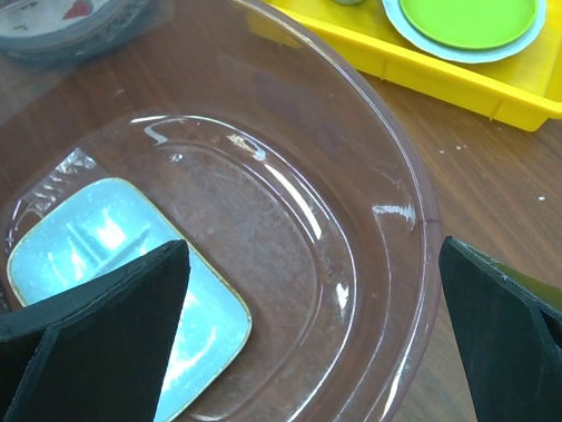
* **sensor-to-point (420, 336) distance:** 23.2 cm
* **sensor-to-point (482, 56) distance:** 43.4 cm
* **sensor-to-point (246, 187) distance:** 44.7 cm
* **sensor-to-point (469, 40) distance:** 44.4 cm
* **sensor-to-point (171, 189) distance:** 45.4 cm
* **sensor-to-point (443, 77) distance:** 41.3 cm
* **point (482, 56)–point (107, 362) distance:** 46.0 cm
* **point (107, 362) observed depth:** 9.7 cm
